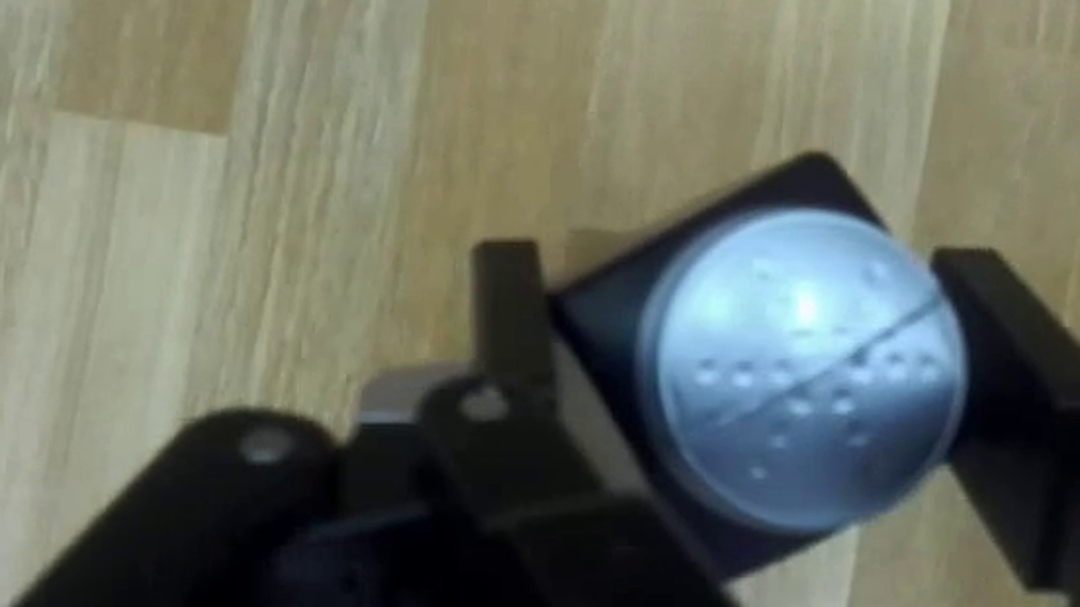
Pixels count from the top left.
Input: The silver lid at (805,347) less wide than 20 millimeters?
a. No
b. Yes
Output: a
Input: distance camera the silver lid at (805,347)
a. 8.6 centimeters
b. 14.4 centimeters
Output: b
